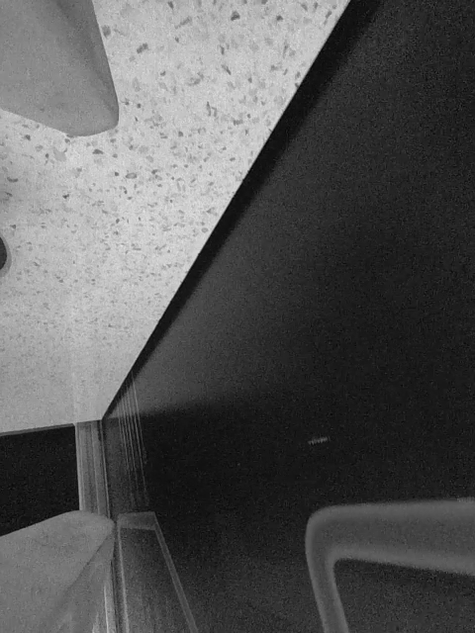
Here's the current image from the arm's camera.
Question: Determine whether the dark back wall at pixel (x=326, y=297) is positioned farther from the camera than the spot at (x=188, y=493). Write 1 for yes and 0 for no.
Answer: 0

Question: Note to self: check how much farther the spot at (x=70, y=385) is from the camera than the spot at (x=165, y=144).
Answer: Roughly 10.1 inches.

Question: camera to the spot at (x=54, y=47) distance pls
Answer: I'd say 2.6 inches.

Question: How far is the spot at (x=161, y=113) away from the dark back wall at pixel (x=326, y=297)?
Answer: About 3.5 inches, straight-line.

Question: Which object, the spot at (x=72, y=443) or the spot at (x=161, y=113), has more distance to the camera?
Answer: The spot at (x=72, y=443) lies farther out.

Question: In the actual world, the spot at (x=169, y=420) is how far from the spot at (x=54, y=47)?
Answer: Approximately 11.0 inches.

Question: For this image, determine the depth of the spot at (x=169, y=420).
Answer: Roughly 12.2 inches.

